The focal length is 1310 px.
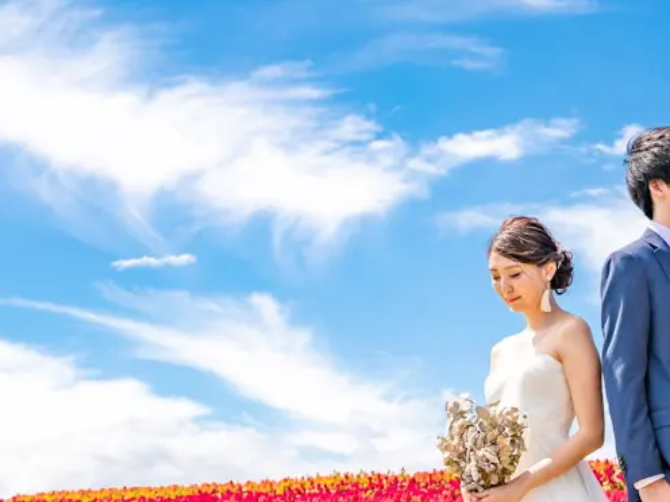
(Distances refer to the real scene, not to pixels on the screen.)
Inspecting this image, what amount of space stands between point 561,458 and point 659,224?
88 cm

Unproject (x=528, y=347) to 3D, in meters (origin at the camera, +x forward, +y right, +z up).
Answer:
(4.67, 0.70, -0.35)

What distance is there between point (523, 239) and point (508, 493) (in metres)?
0.90

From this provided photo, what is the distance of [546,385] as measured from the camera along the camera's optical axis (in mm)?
4508

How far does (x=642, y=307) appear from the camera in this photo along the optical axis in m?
4.21

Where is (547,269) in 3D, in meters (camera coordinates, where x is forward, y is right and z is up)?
(4.63, 0.76, -0.06)

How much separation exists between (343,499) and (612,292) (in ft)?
31.5

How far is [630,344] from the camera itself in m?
4.20

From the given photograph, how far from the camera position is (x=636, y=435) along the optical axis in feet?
13.5

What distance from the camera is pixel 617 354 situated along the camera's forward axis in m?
4.22

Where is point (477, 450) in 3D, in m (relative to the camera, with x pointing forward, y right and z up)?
(4.43, 0.49, -0.68)

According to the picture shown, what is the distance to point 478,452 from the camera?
441 centimetres

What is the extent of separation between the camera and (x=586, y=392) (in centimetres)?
448

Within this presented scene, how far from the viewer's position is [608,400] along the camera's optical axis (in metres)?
4.26

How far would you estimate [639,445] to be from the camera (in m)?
4.12
